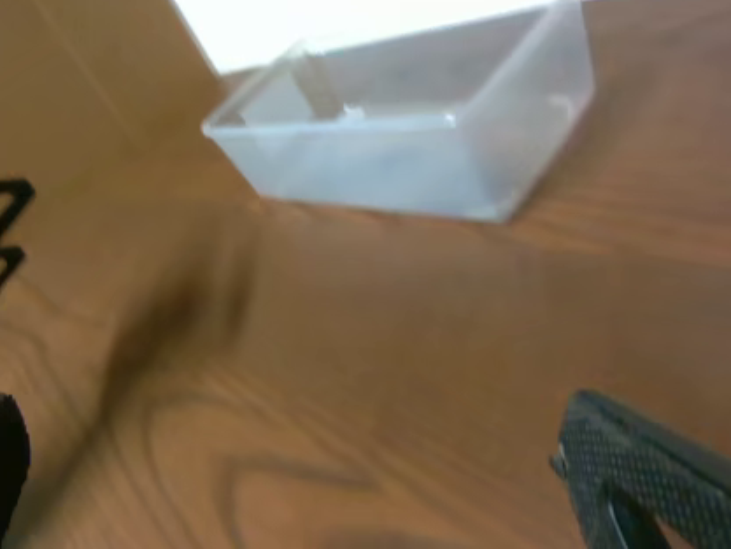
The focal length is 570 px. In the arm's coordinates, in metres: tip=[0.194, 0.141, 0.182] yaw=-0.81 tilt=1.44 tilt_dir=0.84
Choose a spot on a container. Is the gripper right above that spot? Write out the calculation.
Container: pixel (414, 121)
Spot straight below the gripper: below the image
Gap right in the image ~ 0.040 m
Gap up in the image ~ 0.280 m
Image right, in the arm's axes = (cos(yaw), sin(yaw)) = (cos(-0.81), sin(-0.81)) = (0.689, -0.724)
Image up, in the arm's axes = (-sin(yaw), cos(yaw)) = (0.724, 0.689)
Move = gap right * image right + gap up * image up = 0.040 * (0.689, -0.724) + 0.280 * (0.724, 0.689) = (0.230, 0.164) m
Target = tip + move = (0.194, 0.141) + (0.230, 0.164) = (0.424, 0.305) m
Length of the move = sqrt(0.230**2 + 0.164**2) = 0.282 m
Lined up (within 0.02 m)? 0.282 >= 0.02, so no
